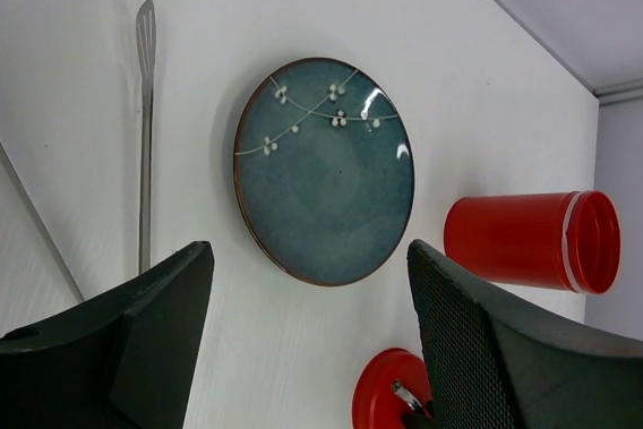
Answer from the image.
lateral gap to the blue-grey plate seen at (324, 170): Right by 17 mm
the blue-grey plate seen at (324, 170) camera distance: 426 mm
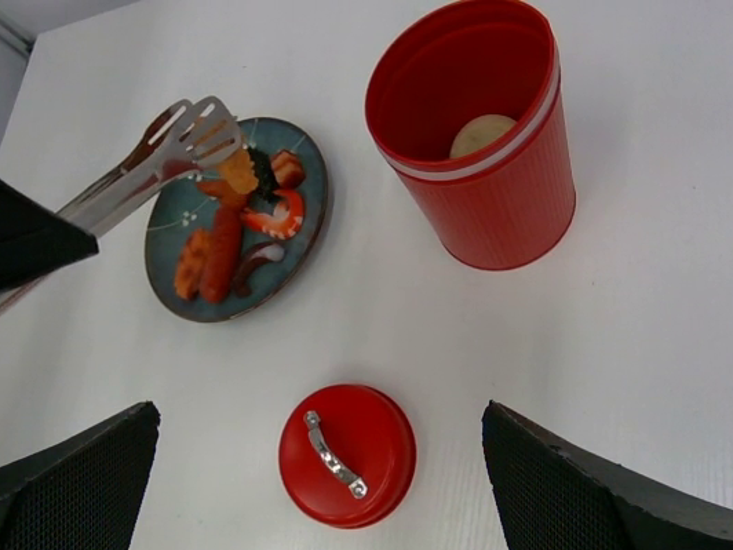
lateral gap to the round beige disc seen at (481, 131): Right by 111 mm
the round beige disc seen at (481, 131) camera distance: 375 mm
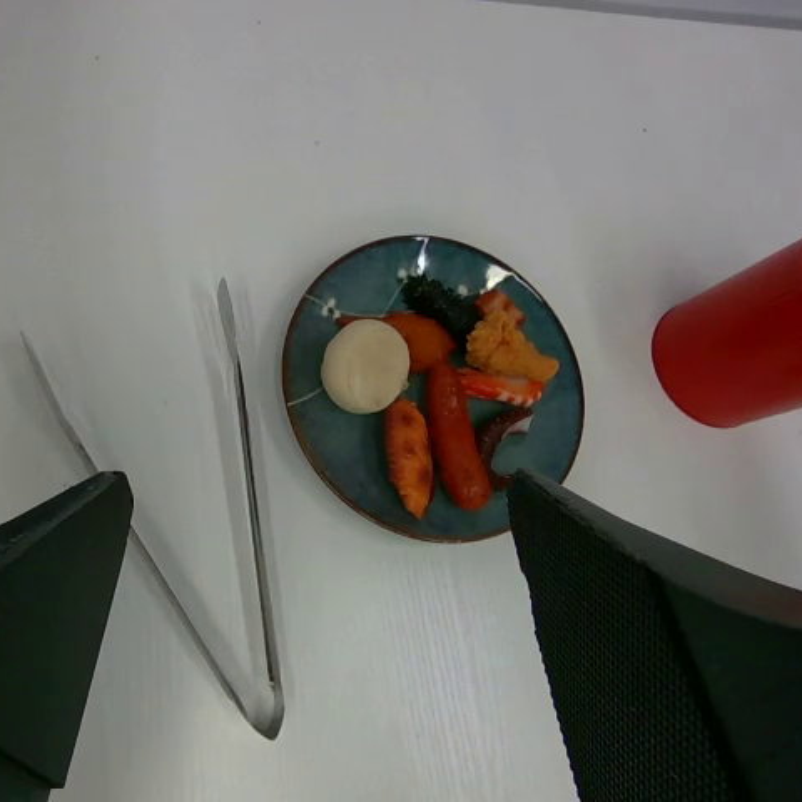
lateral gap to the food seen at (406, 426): Right by 59 mm
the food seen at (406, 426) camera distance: 413 mm
